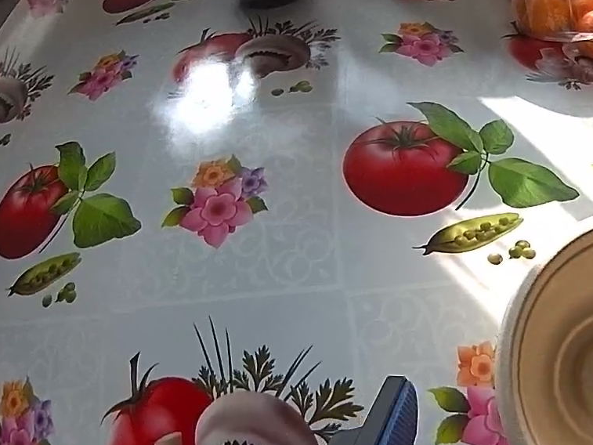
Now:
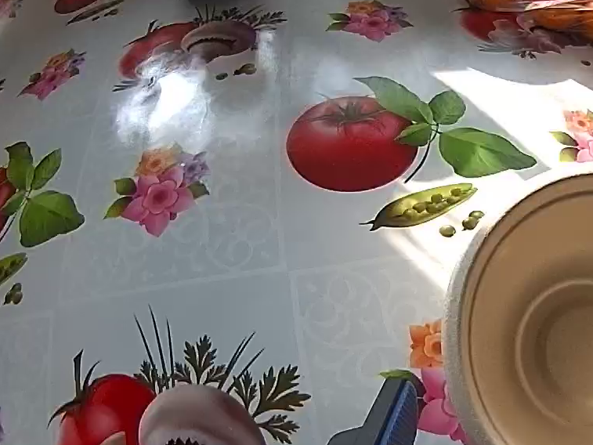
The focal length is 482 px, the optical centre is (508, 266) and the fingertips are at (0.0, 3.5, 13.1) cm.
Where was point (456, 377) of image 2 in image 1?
[507, 399]
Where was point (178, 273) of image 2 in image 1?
[238, 286]
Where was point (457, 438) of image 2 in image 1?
out of view
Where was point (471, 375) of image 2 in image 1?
[519, 397]
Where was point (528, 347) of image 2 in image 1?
[565, 372]
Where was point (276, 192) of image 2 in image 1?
[333, 212]
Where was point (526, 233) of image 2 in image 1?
[573, 269]
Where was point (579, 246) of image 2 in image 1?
out of view
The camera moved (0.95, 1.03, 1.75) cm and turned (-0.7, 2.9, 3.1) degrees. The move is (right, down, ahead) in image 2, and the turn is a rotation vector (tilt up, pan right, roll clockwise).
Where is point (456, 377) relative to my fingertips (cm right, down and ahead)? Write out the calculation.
Same point in image 1: (507, 399)
Lens distortion: small
Corrected for the turn = (507, 399) rotated by (0.7, -2.9, -3.1) degrees = (490, 393)
Parallax in x = 490 − 456 = 34 px
Pixels from centre = 490 − 508 = -18 px
Depth = (focal length × move right − pixels from centre × move ahead) ÷ parallax = (482 × 0.95 − (-18) × 1.75) ÷ 34 = (457.9 − (-31.5)) ÷ 34 = 489.4 ÷ 34 = 14.4 cm
Right of the camera = (x − centre x) × depth ÷ focal length = (456 − 508) × 14.4 ÷ 482 = -1.6 cm
Down from the camera = (y − centre y) × depth ÷ focal length = (377 − 266) × 14.4 ÷ 482 = 3.3 cm
From the fingertips = (right, down, depth) − fingertips = (-1.6, 3.3, 14.4) − (0.0, 3.5, 13.1) = (-1.6, -0.2, 1.3) cm
Between the fingers? maybe
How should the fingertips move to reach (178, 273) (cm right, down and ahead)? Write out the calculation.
Same point in image 1: (238, 286)
Lens distortion: too large to triangulate
Estimated depth ≈ 17.5 cm
Right of the camera ≈ -14.4 cm
Down from the camera ≈ 0.3 cm
From the fingertips = (right, down, depth) − fingertips = (-14.4, 0.3, 17.5) − (0.0, 3.5, 13.1) = (-14.4, -3.2, 4.4) cm
Between the fingers? no
